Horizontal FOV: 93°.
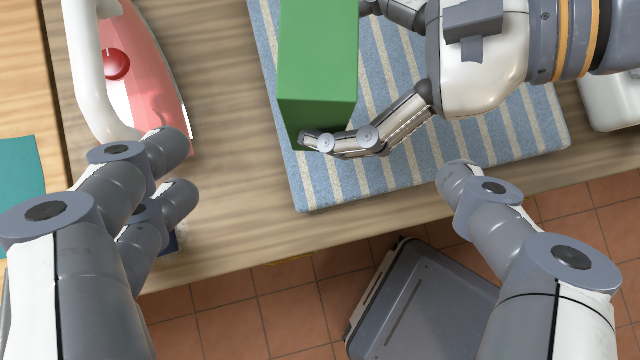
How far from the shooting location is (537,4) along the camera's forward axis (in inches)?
6.81

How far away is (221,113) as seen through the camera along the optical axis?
0.472m

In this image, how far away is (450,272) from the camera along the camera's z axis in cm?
102.4

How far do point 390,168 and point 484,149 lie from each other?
5.80 inches

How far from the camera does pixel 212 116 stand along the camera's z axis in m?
0.471

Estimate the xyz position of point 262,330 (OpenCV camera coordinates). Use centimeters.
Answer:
(-23.1, 60.4, 122.5)

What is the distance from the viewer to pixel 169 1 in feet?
1.593

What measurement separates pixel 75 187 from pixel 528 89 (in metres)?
0.571

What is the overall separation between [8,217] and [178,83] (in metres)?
0.465

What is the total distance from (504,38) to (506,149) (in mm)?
335

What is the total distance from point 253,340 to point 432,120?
3.740 feet

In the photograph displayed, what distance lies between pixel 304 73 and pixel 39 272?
0.160m

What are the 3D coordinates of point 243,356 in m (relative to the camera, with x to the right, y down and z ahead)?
(-0.304, 0.701, 1.213)

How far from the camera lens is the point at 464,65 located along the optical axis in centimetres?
19.0

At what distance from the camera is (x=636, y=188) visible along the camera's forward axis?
1.350m

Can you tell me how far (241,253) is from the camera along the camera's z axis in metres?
0.453

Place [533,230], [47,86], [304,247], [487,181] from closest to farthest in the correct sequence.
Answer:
1. [533,230]
2. [487,181]
3. [304,247]
4. [47,86]

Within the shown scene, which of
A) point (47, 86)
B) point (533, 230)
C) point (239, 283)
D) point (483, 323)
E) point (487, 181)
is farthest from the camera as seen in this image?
point (239, 283)

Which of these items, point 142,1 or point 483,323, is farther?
point 483,323

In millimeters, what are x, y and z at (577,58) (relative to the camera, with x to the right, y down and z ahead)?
(145, -68, 172)

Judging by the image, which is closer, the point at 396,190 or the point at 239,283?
the point at 396,190

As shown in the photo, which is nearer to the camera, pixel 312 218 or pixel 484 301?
pixel 312 218

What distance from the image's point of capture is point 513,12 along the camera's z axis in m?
0.178
